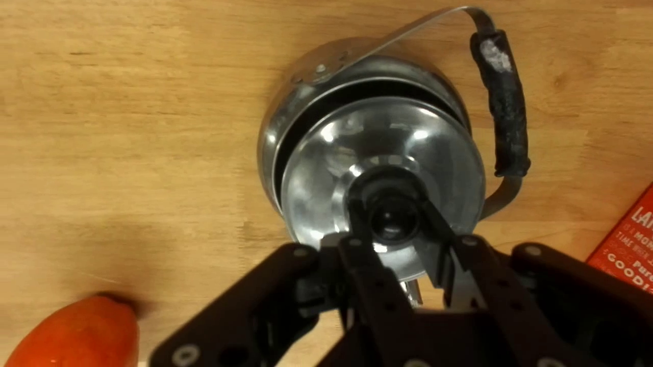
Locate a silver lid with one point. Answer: 377,145
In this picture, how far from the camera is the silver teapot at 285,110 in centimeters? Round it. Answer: Approx. 17 cm
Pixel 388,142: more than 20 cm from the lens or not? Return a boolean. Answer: False
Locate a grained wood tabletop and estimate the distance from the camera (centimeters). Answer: 143,153, 25 cm
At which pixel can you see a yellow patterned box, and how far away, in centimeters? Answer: Not in the image
